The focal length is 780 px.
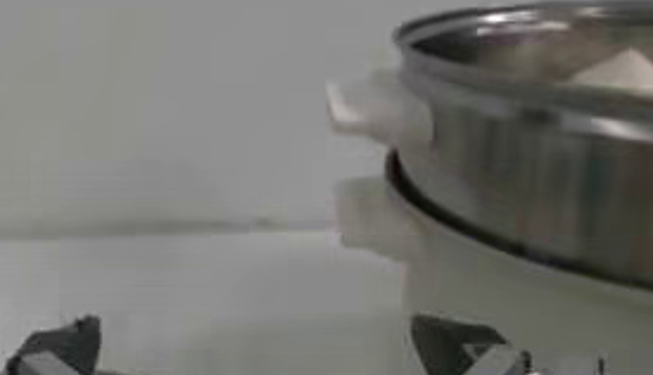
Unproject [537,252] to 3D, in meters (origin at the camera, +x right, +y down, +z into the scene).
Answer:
(0.083, 0.026, 0.330)

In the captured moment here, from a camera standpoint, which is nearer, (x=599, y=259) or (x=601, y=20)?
(x=599, y=259)

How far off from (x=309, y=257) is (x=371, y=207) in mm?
264

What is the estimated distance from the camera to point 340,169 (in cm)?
72.0

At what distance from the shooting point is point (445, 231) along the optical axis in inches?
14.22

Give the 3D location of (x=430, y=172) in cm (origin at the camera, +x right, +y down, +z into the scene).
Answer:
(4.7, -0.8, 37.6)

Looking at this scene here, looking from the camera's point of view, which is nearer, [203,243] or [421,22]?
[421,22]

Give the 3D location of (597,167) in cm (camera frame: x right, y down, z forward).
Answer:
(9.8, -0.8, 30.3)

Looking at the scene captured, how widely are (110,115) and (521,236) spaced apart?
1.468 ft

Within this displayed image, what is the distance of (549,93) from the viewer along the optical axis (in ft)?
1.006

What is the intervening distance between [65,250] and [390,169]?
36.9 centimetres

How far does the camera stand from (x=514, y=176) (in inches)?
12.91

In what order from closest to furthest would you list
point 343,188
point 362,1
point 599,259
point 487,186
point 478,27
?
point 599,259, point 487,186, point 343,188, point 478,27, point 362,1

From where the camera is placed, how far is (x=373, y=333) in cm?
56.0

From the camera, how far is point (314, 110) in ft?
2.296

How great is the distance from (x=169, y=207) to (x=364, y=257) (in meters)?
0.185

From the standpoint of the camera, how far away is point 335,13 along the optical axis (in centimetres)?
67.3

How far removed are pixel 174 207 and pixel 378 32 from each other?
243 mm

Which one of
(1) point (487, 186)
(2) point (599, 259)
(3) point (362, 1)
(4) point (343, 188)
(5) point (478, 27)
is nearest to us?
(2) point (599, 259)

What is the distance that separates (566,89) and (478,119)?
0.140 ft

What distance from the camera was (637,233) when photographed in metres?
0.303

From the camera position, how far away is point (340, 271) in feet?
2.133

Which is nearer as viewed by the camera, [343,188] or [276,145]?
[343,188]
